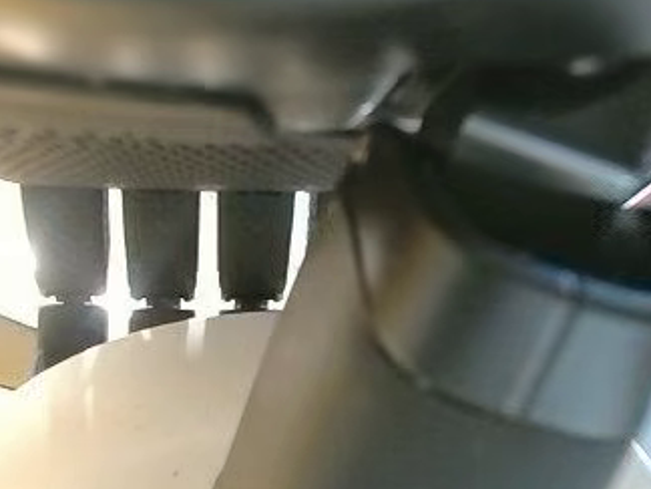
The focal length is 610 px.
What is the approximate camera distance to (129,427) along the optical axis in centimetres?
9.7

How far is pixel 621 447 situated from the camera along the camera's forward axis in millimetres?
63

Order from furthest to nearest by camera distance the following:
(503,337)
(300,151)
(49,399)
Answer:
(49,399), (300,151), (503,337)

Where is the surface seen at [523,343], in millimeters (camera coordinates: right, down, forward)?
(16, 8, 53)

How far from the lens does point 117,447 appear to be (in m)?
0.096

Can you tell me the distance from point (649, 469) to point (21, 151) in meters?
0.120

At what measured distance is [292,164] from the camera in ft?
0.259

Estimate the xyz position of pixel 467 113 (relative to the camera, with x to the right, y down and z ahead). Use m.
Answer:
(0.011, -0.010, 0.057)

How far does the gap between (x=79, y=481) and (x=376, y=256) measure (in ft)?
0.240

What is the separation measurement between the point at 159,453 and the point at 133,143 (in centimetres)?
5.0

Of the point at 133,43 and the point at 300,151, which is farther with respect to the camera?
the point at 300,151

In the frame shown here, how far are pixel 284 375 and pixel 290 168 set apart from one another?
2.9cm

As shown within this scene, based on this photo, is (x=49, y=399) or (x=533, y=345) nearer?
(x=533, y=345)

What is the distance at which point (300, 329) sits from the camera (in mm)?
63

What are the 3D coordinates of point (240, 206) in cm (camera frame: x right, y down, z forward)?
(-1.7, -0.7, 12.2)

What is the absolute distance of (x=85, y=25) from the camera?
53mm

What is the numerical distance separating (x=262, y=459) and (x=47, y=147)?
0.045 metres

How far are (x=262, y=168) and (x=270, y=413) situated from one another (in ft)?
0.106

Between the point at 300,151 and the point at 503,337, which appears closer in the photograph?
the point at 503,337

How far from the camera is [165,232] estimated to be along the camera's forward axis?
0.126 m

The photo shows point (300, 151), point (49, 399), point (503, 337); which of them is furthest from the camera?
point (49, 399)

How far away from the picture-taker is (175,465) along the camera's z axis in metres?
0.093

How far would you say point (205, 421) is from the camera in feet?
0.304
